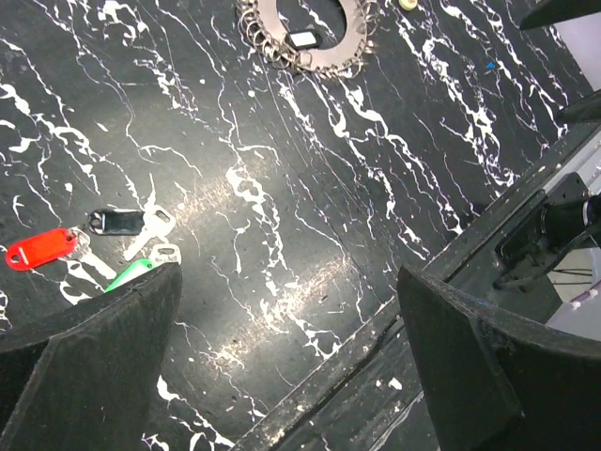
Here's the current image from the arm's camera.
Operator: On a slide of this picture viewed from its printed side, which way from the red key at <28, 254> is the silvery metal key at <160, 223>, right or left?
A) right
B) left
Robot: A)
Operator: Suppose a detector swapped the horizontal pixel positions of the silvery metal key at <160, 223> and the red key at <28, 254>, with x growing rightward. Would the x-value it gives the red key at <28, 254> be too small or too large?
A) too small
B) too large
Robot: B)
